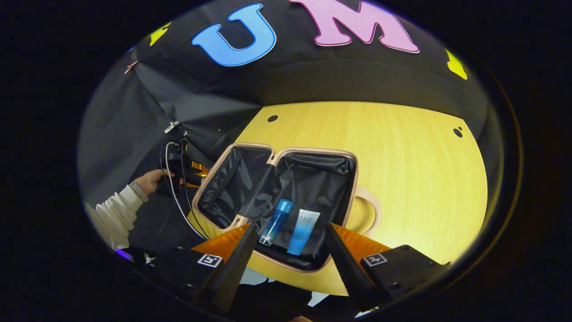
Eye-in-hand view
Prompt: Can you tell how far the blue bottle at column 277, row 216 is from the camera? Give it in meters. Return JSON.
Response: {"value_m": 0.315}

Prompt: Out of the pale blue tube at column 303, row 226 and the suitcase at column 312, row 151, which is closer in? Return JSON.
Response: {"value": "pale blue tube"}

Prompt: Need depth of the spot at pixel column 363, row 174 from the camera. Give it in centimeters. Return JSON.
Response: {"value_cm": 36.1}

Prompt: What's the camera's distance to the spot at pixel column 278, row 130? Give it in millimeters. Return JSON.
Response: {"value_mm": 624}

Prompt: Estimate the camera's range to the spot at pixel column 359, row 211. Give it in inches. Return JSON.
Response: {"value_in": 12.2}

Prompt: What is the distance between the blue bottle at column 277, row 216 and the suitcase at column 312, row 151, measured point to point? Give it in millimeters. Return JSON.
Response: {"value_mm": 201}

